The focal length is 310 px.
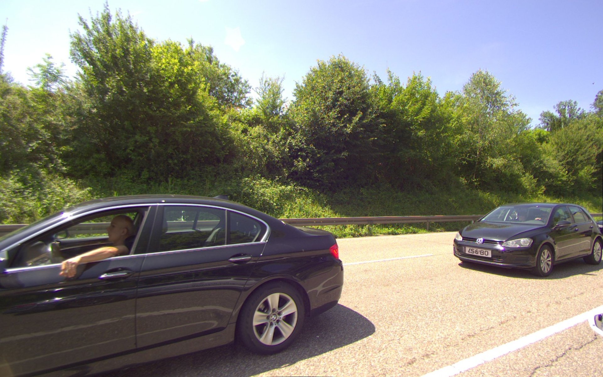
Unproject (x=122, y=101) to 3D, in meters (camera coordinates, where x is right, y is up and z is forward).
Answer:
(-7.22, 3.38, 12.28)

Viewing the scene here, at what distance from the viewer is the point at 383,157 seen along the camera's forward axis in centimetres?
1949

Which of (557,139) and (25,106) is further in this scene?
(557,139)

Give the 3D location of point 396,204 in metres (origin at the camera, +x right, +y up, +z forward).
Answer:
(5.32, -0.79, 17.80)

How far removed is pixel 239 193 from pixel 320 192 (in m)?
4.49

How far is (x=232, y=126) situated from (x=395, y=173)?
10.8 metres

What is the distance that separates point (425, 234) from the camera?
41.2ft

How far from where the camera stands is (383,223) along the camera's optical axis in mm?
15905

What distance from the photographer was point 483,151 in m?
24.9

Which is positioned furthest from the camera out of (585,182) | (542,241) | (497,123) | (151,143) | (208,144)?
(585,182)

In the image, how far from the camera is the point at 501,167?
23239 mm

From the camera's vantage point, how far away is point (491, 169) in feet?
91.7

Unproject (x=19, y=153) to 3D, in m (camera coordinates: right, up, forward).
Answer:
(-10.88, 1.38, 11.82)

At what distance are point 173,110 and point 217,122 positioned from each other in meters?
2.00

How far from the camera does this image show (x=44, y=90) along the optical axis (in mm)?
12280

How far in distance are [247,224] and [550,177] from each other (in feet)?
125

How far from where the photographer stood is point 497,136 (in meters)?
23.7

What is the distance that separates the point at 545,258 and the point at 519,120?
3145cm

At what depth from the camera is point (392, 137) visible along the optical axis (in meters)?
19.3

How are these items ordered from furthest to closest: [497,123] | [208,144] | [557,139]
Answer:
[557,139]
[497,123]
[208,144]

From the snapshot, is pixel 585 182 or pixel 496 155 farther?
pixel 585 182

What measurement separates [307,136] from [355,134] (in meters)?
2.91

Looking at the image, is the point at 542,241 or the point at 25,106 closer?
the point at 542,241
